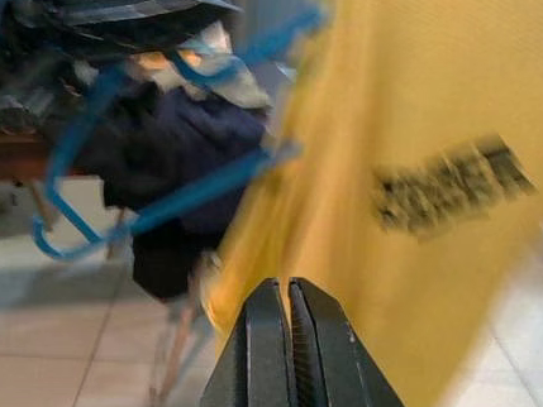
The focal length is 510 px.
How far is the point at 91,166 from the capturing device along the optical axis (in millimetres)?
669

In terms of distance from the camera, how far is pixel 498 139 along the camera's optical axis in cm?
25.4

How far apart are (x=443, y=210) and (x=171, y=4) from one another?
6.67 inches

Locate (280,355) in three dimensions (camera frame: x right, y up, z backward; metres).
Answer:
(0.001, -0.024, -0.078)

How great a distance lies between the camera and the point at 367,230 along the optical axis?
0.27 m

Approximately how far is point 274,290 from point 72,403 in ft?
3.43

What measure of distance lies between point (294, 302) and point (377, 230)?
7.20 inches

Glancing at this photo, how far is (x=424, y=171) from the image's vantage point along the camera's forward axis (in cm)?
26.0

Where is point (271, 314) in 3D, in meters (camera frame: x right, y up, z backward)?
(0.000, -0.019, -0.088)

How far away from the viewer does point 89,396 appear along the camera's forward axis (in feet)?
3.28

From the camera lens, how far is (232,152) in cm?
73.3

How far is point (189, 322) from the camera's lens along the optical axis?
3.285 ft

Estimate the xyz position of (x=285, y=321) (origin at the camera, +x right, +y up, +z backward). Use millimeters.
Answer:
(2, -21, -88)

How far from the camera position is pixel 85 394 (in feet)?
3.29

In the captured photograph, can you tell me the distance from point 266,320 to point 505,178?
0.717 feet

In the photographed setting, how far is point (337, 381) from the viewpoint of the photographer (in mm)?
74
